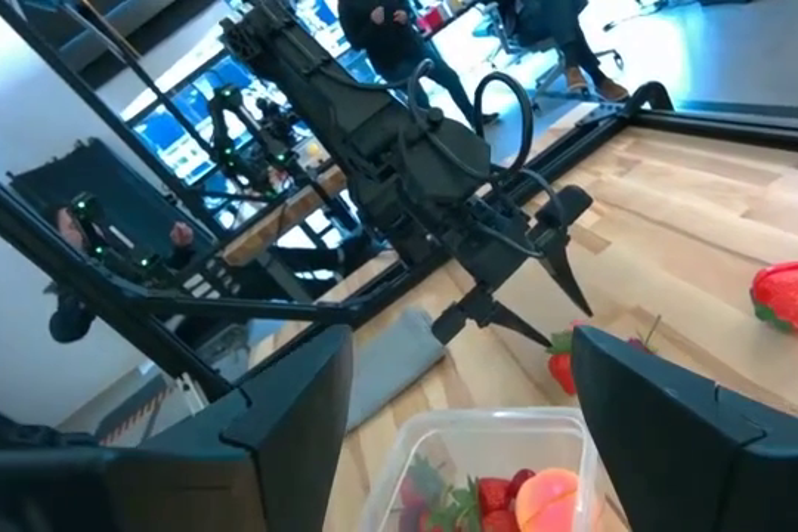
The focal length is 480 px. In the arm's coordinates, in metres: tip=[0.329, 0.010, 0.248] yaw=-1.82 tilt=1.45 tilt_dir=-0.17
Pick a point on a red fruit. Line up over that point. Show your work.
Red fruit: at (557, 361)
Spot straight below the gripper: below the image
Offset right in the image ≈ -0.028 m
Offset up in the image ≈ 0.237 m
Image right, in the arm's axes = (cos(yaw), sin(yaw)) = (cos(-1.82), sin(-1.82)) = (-0.247, -0.969)
Image up, in the arm's axes = (-sin(yaw), cos(yaw)) = (0.969, -0.247)
Move = offset right × image right + offset up × image up = -0.028 × (-0.247, -0.969) + 0.237 × (0.969, -0.247) = (0.237, -0.031) m
New position = tip + move = (0.329, 0.010) + (0.237, -0.031) = (0.566, -0.021) m
Length of the move = √(0.237² + (-0.031)²) = 0.239 m
Lined up before the move (within 0.02 m)? 0.239 ≥ 0.02, so no
